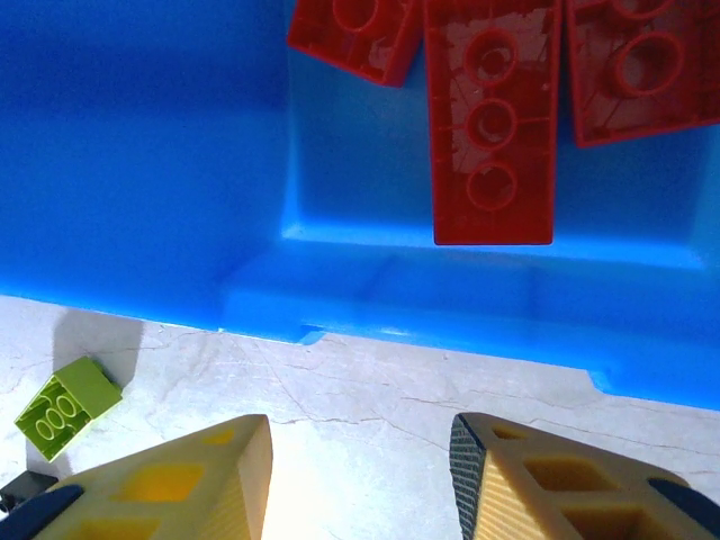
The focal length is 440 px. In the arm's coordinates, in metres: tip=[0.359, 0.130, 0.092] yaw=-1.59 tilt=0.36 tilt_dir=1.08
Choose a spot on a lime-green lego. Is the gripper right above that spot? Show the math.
Lime-green lego: pixel (79, 393)
Going straight down, the gripper lands at: (428, 308)
Offset right in the picture ~ -0.175 m
Offset up in the picture ~ -0.062 m
Picture right, in the arm's axes = (cos(yaw), sin(yaw)) = (cos(-1.59), sin(-1.59)) = (-0.019, -1.000)
Picture up, in the arm's axes = (-sin(yaw), cos(yaw)) = (1.000, -0.019)
Move = offset right * picture right + offset up * picture up = -0.175 * (-0.019, -1.000) + (-0.062) * (1.000, -0.019) = (-0.059, 0.176) m
Goal = tip + move = (0.359, 0.130) + (-0.059, 0.176) = (0.300, 0.306) m
Distance to move = sqrt((-0.059)**2 + 0.176**2) = 0.186 m
Lined up (within 0.02 m)? 0.186 >= 0.02, so no
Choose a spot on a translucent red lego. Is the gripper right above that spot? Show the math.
Translucent red lego: pixel (493, 50)
Going straight down, the gripper lands at: (428, 308)
Offset right in the picture ~ 0.019 m
Offset up in the picture ~ 0.081 m
Picture right, in the arm's axes = (cos(yaw), sin(yaw)) = (cos(-1.59), sin(-1.59)) = (-0.019, -1.000)
Picture up, in the arm's axes = (-sin(yaw), cos(yaw)) = (1.000, -0.019)
Move = offset right * picture right + offset up * picture up = 0.019 * (-0.019, -1.000) + 0.081 * (1.000, -0.019) = (0.081, -0.021) m
Goal = tip + move = (0.359, 0.130) + (0.081, -0.021) = (0.440, 0.109) m
Distance to move = sqrt(0.081**2 + (-0.021)**2) = 0.084 m
Lined up (within 0.02 m)? 0.084 >= 0.02, so no
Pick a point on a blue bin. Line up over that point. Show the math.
Blue bin: pixel (200, 177)
Going straight down, the gripper lands at: (428, 308)
Offset right in the picture ~ -0.051 m
Offset up in the picture ~ 0.051 m
Picture right, in the arm's axes = (cos(yaw), sin(yaw)) = (cos(-1.59), sin(-1.59)) = (-0.019, -1.000)
Picture up, in the arm's axes = (-sin(yaw), cos(yaw)) = (1.000, -0.019)
Move = offset right * picture right + offset up * picture up = -0.051 * (-0.019, -1.000) + 0.051 * (1.000, -0.019) = (0.052, 0.050) m
Goal = tip + move = (0.359, 0.130) + (0.052, 0.050) = (0.411, 0.180) m
Distance to move = sqrt(0.052**2 + 0.050**2) = 0.072 m
Lined up before moving (within 0.02 m)? 0.072 >= 0.02, so no
